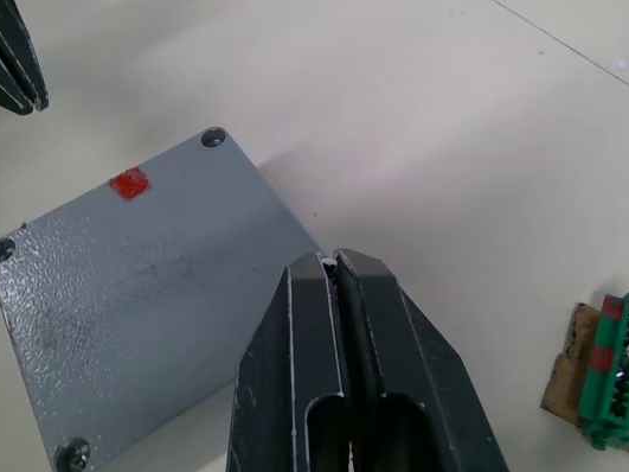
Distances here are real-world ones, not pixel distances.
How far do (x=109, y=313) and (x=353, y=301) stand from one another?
7.0cm

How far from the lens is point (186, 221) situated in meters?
0.129

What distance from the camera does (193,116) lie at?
0.215 m

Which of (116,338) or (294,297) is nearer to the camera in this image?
(294,297)

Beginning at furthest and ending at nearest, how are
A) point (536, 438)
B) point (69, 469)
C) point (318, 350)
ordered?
point (536, 438) > point (69, 469) > point (318, 350)

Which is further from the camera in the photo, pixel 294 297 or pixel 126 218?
pixel 126 218

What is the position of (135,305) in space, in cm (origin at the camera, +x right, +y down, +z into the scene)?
(-4.5, 1.8, 11.5)

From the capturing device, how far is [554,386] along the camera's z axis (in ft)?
0.474

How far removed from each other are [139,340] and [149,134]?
12.8 centimetres

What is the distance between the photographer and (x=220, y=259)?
0.398 ft

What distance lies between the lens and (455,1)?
0.249 metres

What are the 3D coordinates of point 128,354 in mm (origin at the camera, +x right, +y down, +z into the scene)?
(-45, 28, 109)

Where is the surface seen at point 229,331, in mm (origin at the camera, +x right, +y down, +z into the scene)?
(-20, 23, 110)

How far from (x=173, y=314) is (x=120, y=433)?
29 mm

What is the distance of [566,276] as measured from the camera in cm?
16.4

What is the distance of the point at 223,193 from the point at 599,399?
123mm

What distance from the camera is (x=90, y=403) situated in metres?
0.103

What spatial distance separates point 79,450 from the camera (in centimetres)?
9.9

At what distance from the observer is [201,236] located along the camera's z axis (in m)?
0.126

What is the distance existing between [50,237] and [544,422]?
0.155 meters

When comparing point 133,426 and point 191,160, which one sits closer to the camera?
point 133,426

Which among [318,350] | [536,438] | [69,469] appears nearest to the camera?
[318,350]

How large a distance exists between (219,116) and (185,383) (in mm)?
142
